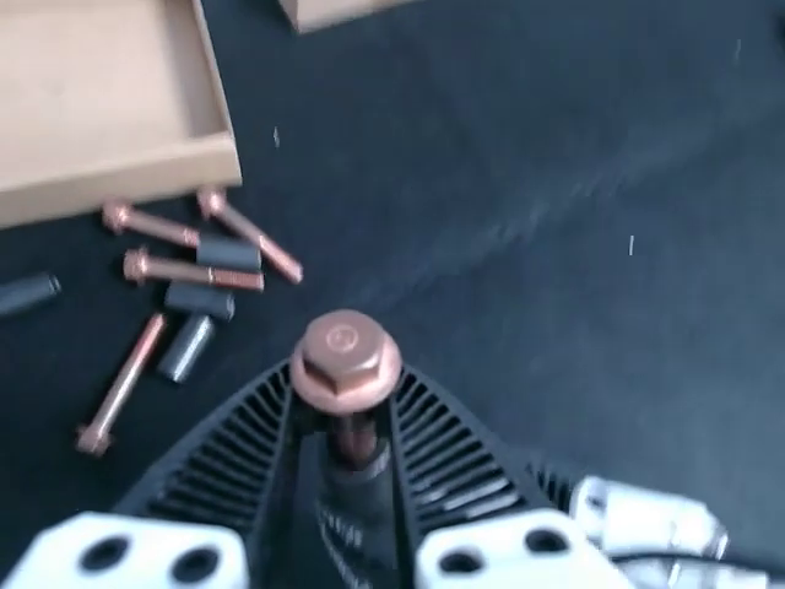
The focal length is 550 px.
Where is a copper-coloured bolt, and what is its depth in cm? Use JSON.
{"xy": [140, 266], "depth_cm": 29.6}
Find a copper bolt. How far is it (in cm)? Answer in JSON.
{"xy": [214, 205], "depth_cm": 31.3}
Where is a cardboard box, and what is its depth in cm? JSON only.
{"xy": [115, 113], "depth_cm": 32.4}
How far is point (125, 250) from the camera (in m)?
0.309
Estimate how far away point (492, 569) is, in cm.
7.1
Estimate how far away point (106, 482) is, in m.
0.268
